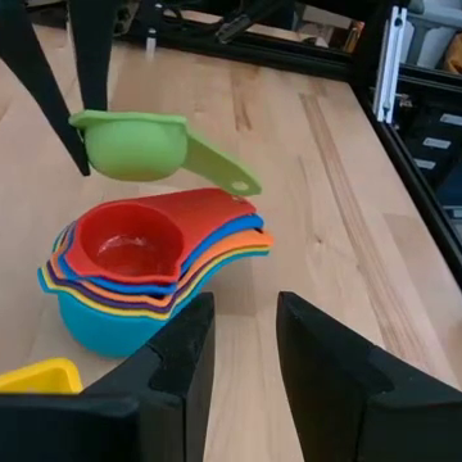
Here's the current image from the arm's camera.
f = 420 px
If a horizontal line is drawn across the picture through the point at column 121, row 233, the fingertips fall below it.
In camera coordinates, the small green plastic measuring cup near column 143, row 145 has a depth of 186 millimeters.
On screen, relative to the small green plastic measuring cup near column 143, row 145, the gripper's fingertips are lower.
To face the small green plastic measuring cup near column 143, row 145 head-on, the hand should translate 38 millimeters left and 30 millimeters up.
